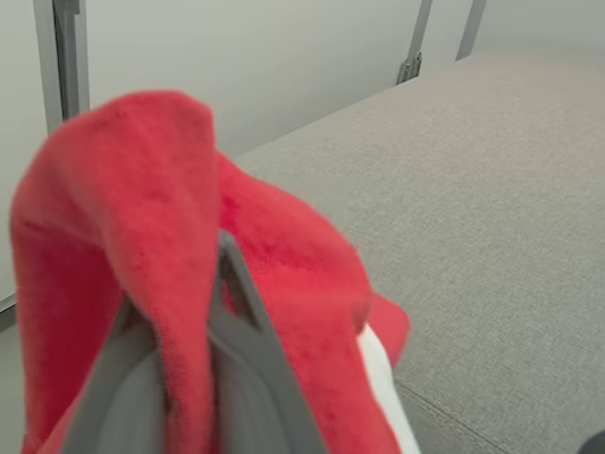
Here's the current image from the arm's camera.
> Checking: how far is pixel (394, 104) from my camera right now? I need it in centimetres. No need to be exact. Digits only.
82
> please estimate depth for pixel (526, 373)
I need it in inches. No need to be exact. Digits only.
16
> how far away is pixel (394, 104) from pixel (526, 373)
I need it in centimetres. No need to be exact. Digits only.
49
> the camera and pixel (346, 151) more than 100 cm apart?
Nope.
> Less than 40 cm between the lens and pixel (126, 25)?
Nope.
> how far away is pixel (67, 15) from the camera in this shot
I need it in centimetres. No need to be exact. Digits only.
65
